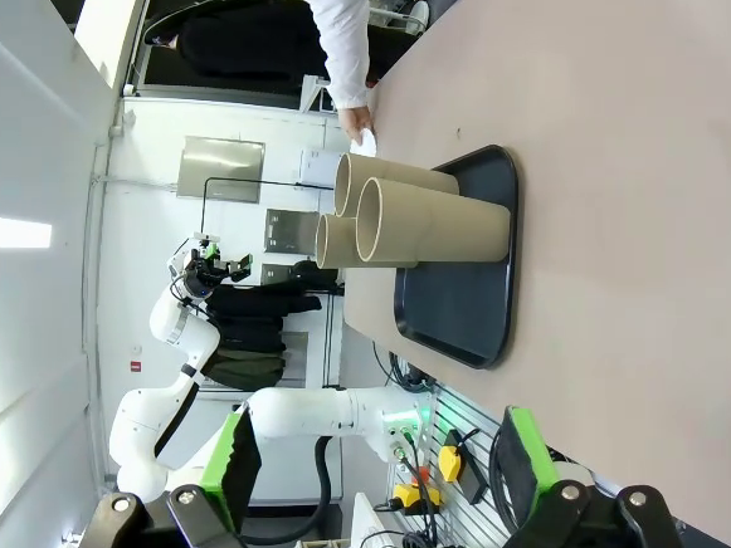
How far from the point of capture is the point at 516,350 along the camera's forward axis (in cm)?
46.4

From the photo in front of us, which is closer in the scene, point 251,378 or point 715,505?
point 715,505

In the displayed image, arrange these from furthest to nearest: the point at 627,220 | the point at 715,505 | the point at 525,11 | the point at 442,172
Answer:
the point at 442,172
the point at 525,11
the point at 627,220
the point at 715,505

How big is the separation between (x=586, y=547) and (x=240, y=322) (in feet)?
12.91

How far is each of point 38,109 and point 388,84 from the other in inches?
108.66

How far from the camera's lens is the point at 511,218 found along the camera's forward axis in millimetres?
474

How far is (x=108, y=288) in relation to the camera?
12.791 feet

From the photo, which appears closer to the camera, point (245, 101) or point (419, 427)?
point (419, 427)

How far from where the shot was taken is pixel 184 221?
4.05m

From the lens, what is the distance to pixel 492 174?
52.4cm

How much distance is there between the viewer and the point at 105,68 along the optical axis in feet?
11.55

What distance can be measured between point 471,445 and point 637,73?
2.241 ft

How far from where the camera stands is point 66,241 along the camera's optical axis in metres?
3.16

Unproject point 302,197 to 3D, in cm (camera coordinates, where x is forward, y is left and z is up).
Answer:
(428.1, 59.8, 72.6)

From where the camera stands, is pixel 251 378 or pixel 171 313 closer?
pixel 171 313

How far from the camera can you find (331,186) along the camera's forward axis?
4.32m

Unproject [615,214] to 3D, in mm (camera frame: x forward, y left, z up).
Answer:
(336, -206, 51)

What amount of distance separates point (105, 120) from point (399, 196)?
4300 millimetres

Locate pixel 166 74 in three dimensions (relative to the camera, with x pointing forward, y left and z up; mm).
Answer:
(4100, 2042, 2072)

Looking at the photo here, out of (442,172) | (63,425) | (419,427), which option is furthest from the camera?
(63,425)

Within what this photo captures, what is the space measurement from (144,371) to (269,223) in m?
1.89

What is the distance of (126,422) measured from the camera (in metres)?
0.94

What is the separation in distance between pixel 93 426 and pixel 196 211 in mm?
2372
